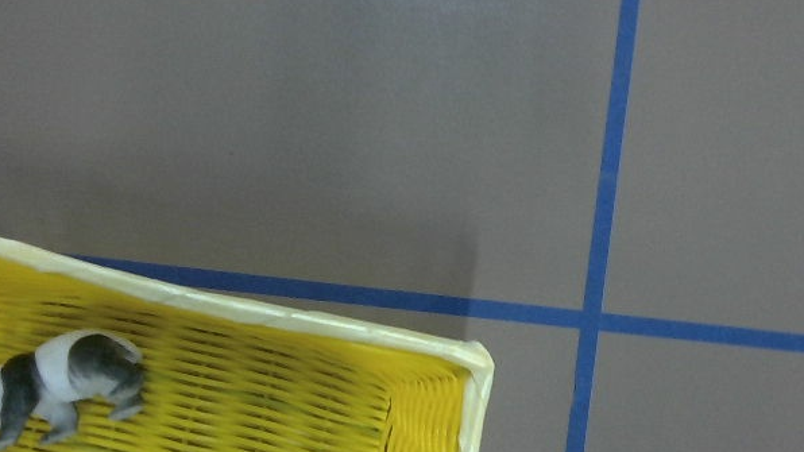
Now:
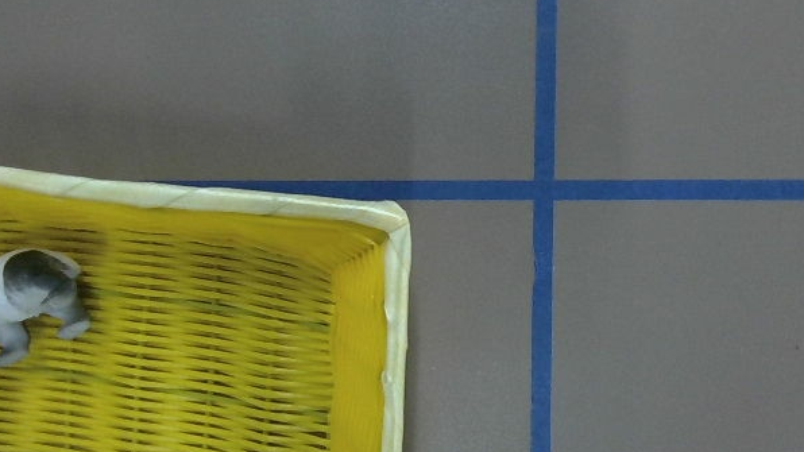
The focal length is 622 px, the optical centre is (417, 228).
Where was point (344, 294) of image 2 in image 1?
[407, 409]
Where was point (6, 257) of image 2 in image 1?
[70, 337]
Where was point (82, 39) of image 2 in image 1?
[165, 123]
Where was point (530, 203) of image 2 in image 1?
[577, 330]
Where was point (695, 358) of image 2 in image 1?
out of view
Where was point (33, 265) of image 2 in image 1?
[102, 353]
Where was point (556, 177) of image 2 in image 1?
[603, 310]
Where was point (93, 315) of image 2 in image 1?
[143, 396]
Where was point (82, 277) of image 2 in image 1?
[139, 360]
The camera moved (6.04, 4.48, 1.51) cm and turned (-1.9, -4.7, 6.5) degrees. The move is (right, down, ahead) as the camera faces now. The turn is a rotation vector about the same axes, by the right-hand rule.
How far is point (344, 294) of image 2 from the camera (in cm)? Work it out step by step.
In image 1: (407, 409)
Lens distortion: small
Without the rotation = (407, 409) rotated by (1.9, 4.7, -6.5) degrees = (477, 385)
Disparity in x = 477 - 344 = 133 px
Pixels from centre = 477 - 417 = 60 px
Depth = (focal length * move right - pixels from centre * move ahead) / disparity = (622 * 6.04 - 60 * 1.51) / 133 = (3756.88 - 90.6) / 133 = 3666.28 / 133 = 27.6 cm
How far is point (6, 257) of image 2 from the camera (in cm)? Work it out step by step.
In image 1: (70, 337)
Lens distortion: small
Without the rotation = (70, 337) rotated by (1.9, 4.7, -6.5) degrees = (148, 346)
Disparity in x = 148 - 6 = 142 px
Pixels from centre = 148 - 417 = -269 px
Depth = (focal length * move right - pixels from centre * move ahead) / disparity = (622 * 6.04 - (-269) * 1.51) / 142 = (3756.88 - (-406.19)) / 142 = 4163.07 / 142 = 29.3 cm
